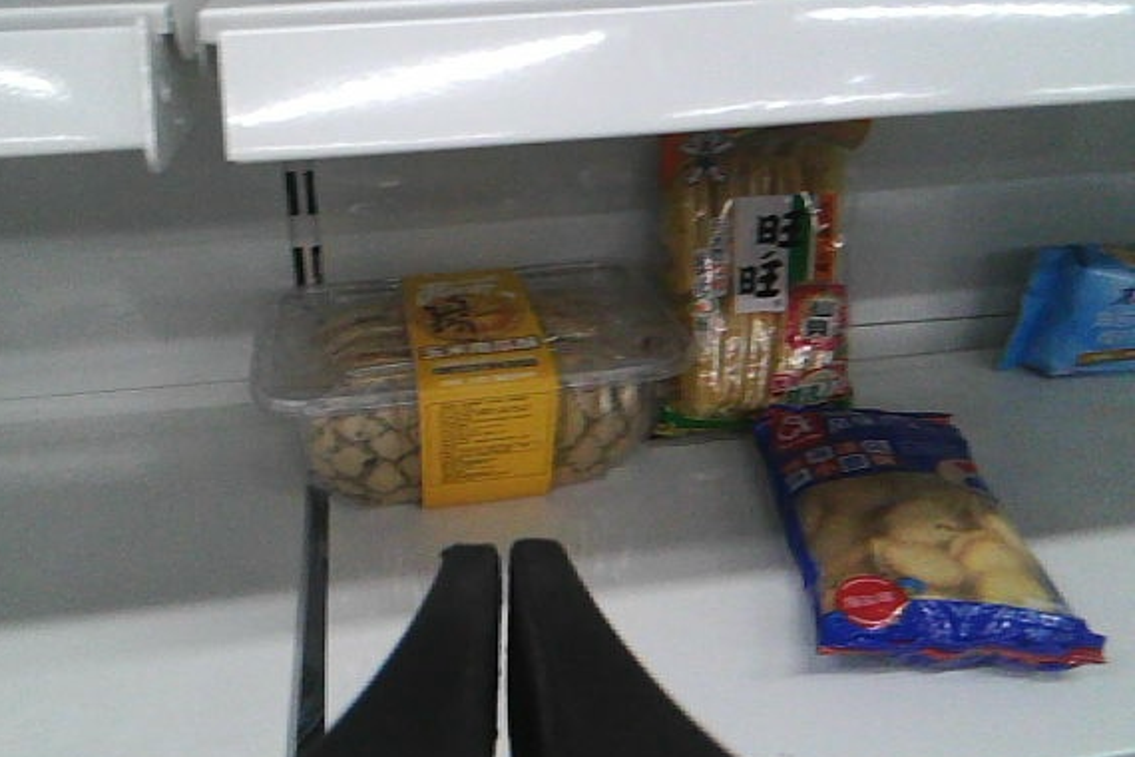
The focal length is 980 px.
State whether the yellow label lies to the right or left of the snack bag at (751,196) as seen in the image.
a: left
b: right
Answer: a
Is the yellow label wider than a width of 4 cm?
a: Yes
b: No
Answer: a
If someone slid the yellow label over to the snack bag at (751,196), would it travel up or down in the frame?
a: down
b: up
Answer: b
